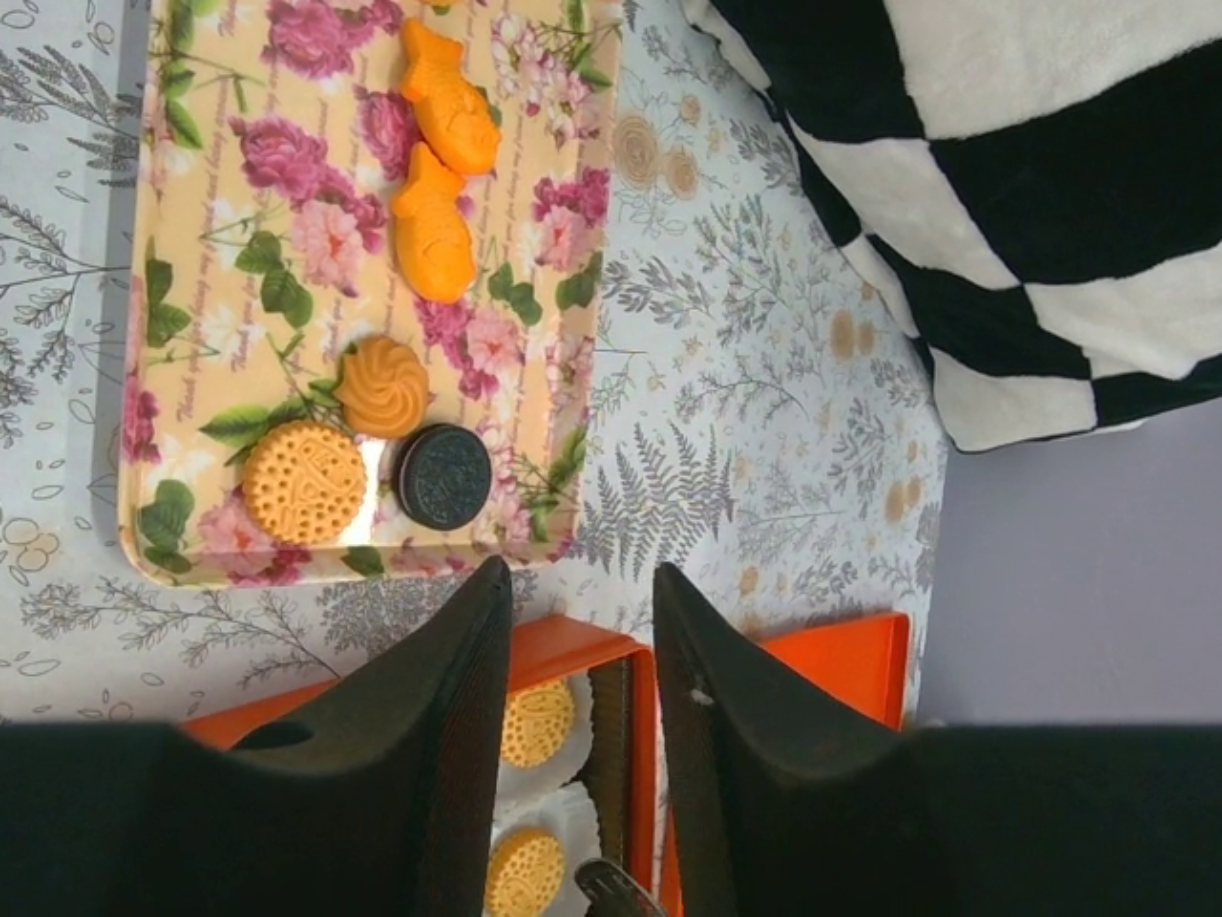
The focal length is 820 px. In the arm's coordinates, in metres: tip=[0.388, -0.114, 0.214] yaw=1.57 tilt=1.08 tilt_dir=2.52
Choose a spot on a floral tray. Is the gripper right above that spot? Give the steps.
Floral tray: at (279, 132)
Where the gripper would land: (164, 490)
Error right in the picture ~ 0.042 m
Error up in the picture ~ 0.131 m
Picture right, in the arm's axes = (cos(yaw), sin(yaw)) = (cos(1.57), sin(1.57)) = (0.001, 1.000)
Picture up, in the arm's axes = (-sin(yaw), cos(yaw)) = (-1.000, 0.001)
Move = error right * picture right + error up * picture up = 0.042 * (0.001, 1.000) + 0.131 * (-1.000, 0.001) = (-0.131, 0.042) m
New position = tip + move = (0.388, -0.114) + (-0.131, 0.042) = (0.257, -0.072) m
Length of the move = sqrt((-0.131)**2 + 0.042**2) = 0.138 m
Lined up (within 0.02 m)? 0.138 >= 0.02, so no
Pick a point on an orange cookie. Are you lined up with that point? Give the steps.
Orange cookie: at (380, 392)
Where the gripper would land: (164, 490)
Error right in the picture ~ 0.076 m
Error up in the picture ~ 0.035 m
Picture right, in the arm's axes = (cos(yaw), sin(yaw)) = (cos(1.57), sin(1.57)) = (0.001, 1.000)
Picture up, in the arm's axes = (-sin(yaw), cos(yaw)) = (-1.000, 0.001)
Move = error right * picture right + error up * picture up = 0.076 * (0.001, 1.000) + 0.035 * (-1.000, 0.001) = (-0.035, 0.076) m
New position = tip + move = (0.388, -0.114) + (-0.035, 0.076) = (0.353, -0.038) m
Length of the move = sqrt((-0.035)**2 + 0.076**2) = 0.084 m
Lined up (within 0.02 m)? 0.084 >= 0.02, so no
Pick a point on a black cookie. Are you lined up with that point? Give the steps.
Black cookie: at (442, 467)
Where the gripper would land: (164, 490)
Error right in the picture ~ 0.108 m
Error up in the picture ~ 0.003 m
Picture right, in the arm's axes = (cos(yaw), sin(yaw)) = (cos(1.57), sin(1.57)) = (0.001, 1.000)
Picture up, in the arm's axes = (-sin(yaw), cos(yaw)) = (-1.000, 0.001)
Move = error right * picture right + error up * picture up = 0.108 * (0.001, 1.000) + 0.003 * (-1.000, 0.001) = (-0.003, 0.108) m
New position = tip + move = (0.388, -0.114) + (-0.003, 0.108) = (0.385, -0.006) m
Length of the move = sqrt((-0.003)**2 + 0.108**2) = 0.108 m
Lined up (within 0.02 m)? 0.108 >= 0.02, so no
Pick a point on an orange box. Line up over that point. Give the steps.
Orange box: at (560, 648)
Where the gripper would land: (164, 490)
Error right in the picture ~ 0.158 m
Error up in the picture ~ -0.083 m
Picture right, in the arm's axes = (cos(yaw), sin(yaw)) = (cos(1.57), sin(1.57)) = (0.001, 1.000)
Picture up, in the arm's axes = (-sin(yaw), cos(yaw)) = (-1.000, 0.001)
Move = error right * picture right + error up * picture up = 0.158 * (0.001, 1.000) + (-0.083) * (-1.000, 0.001) = (0.083, 0.158) m
New position = tip + move = (0.388, -0.114) + (0.083, 0.158) = (0.471, 0.044) m
Length of the move = sqrt(0.083**2 + 0.158**2) = 0.178 m
Lined up before the move (within 0.02 m)? 0.178 >= 0.02, so no
